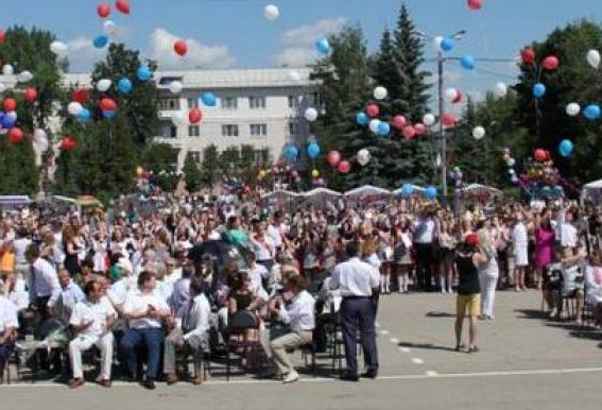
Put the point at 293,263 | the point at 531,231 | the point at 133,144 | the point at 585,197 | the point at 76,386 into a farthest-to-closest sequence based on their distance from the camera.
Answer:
the point at 133,144 > the point at 585,197 > the point at 531,231 > the point at 293,263 > the point at 76,386

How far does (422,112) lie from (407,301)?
33.1m

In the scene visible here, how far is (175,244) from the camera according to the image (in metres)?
21.2

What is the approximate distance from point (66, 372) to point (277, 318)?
9.03 feet

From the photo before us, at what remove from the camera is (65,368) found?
1203 cm

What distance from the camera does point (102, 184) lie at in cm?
7020

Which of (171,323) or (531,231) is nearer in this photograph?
(171,323)

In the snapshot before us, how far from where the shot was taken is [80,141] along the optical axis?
232 ft

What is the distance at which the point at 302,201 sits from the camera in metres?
45.2

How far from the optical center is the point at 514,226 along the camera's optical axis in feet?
68.9

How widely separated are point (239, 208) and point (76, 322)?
25.2m

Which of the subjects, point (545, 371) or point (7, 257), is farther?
point (7, 257)

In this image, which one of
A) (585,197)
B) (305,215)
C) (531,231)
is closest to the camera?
(531,231)

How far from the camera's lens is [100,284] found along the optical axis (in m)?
11.8

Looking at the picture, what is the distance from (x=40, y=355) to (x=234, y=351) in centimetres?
268

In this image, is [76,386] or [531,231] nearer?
[76,386]

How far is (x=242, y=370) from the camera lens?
12.4m

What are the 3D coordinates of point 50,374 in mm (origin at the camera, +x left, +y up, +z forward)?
(3198, -2164, 12140)

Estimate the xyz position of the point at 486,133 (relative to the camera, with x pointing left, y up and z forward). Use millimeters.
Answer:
(-14825, 5755, 77435)

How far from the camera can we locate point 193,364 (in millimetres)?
12056

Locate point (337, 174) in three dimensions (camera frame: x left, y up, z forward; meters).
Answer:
(-2.41, 2.04, 64.45)

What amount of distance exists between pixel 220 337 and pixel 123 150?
2319 inches

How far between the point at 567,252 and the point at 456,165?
4435 cm
